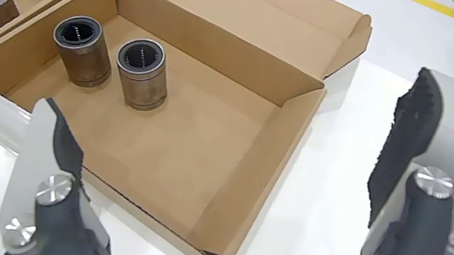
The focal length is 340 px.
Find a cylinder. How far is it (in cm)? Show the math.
Position in the image: (78, 37)
Opposite edges: (74, 17), (91, 86)
Size in pixels = √((91 - 74)² + (86 - 17)²) = 71 px
Real size ≈ 8.3 cm
Distance from the camera = focal length × real size / size in pixels = 340 × 8.3 / 71 = 39.7 cm
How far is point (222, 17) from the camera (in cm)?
45.5
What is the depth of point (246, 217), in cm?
28.3
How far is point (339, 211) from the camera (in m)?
0.37
